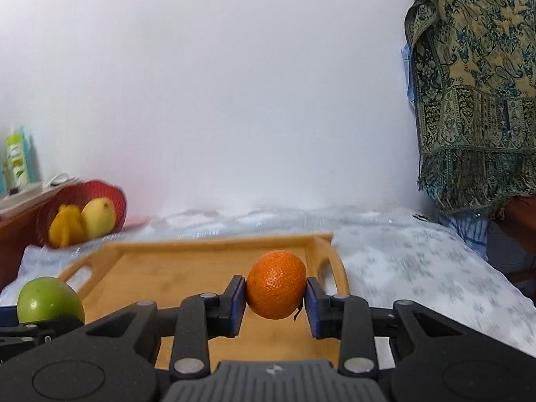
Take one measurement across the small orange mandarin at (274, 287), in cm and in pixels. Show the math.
True size: about 3.4 cm
Opposite edges: (269, 319), (282, 250)
Size in the image = sqrt((282 - 269)^2 + (319 - 250)^2) = 70 px
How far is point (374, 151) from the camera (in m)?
0.689
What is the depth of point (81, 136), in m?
0.687
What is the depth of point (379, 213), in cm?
60.6
